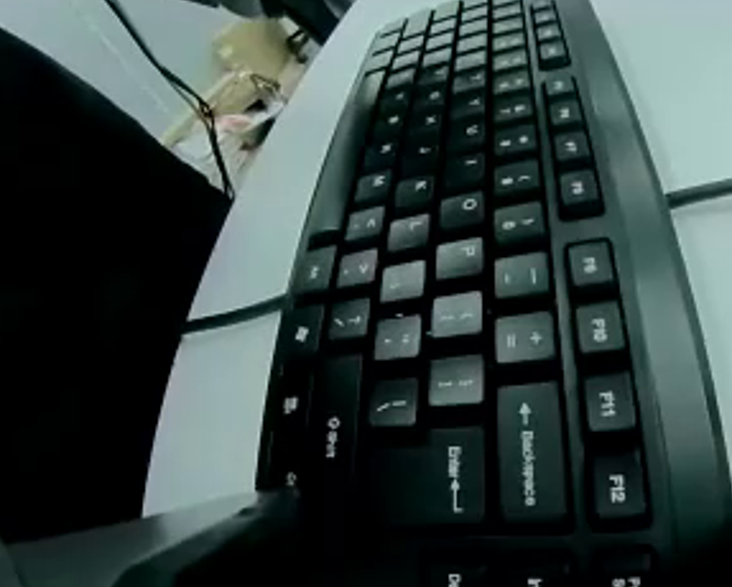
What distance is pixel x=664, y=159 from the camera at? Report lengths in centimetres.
around 10 cm
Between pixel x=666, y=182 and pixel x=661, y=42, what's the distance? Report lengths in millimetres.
around 103 mm
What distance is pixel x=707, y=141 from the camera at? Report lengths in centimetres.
around 9 cm
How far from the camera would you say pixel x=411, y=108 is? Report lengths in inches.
around 6 in
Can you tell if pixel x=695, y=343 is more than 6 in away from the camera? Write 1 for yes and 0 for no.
0
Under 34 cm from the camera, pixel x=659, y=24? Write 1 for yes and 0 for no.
1
